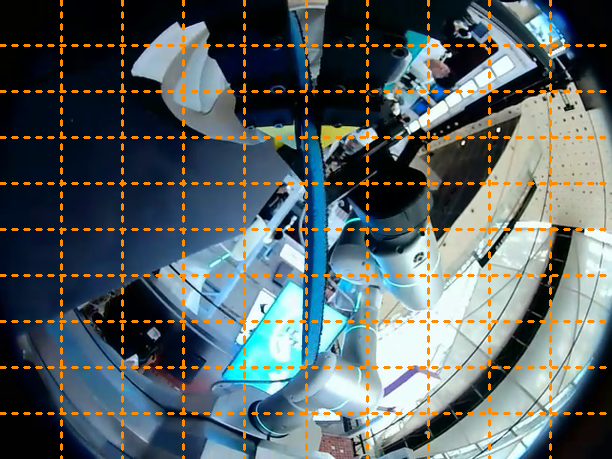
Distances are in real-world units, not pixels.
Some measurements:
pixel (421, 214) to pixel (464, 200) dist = 631.7 centimeters.
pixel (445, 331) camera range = 376.9 centimeters.
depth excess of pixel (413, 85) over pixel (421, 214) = 379.8 centimeters.
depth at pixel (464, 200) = 459.4 centimeters.
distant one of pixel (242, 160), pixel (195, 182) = Pixel (242, 160).
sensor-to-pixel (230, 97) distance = 9.3 centimeters.
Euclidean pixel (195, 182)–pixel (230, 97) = 25.0 centimeters.
